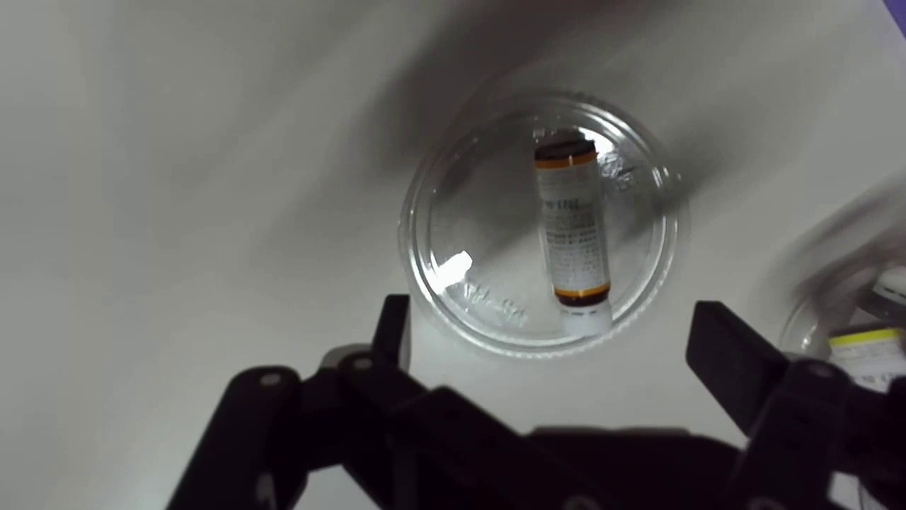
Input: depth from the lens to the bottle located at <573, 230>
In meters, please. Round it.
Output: Approximately 0.21 meters.
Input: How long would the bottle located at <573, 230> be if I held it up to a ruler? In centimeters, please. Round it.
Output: Approximately 9 centimeters.
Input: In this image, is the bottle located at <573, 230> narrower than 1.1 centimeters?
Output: No.
